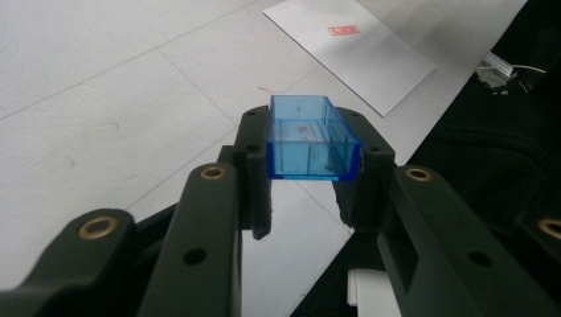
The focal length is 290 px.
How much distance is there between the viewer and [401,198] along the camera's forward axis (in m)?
0.075

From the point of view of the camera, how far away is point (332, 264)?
0.183m

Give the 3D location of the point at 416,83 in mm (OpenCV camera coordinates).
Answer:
(129, -71, 271)

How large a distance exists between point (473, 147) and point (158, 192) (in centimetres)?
26.1

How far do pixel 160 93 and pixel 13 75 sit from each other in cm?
8.9

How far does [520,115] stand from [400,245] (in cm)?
31.4

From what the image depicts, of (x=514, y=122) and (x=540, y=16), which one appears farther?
(x=540, y=16)

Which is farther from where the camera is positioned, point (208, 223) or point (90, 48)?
point (90, 48)

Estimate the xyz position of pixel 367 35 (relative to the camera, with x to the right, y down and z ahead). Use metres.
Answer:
(0.087, -0.125, 0.288)

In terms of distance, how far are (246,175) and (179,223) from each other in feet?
0.093

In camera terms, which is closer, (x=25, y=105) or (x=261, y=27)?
(x=25, y=105)

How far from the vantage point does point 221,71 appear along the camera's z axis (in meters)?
0.225

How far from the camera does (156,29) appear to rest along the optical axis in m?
0.229

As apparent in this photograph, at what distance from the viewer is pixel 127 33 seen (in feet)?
0.724

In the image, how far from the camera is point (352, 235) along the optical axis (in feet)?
0.668

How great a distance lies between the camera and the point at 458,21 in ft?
1.118

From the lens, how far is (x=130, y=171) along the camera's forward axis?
17.4 centimetres

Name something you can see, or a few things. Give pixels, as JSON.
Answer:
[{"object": "cap", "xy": [311, 139]}]
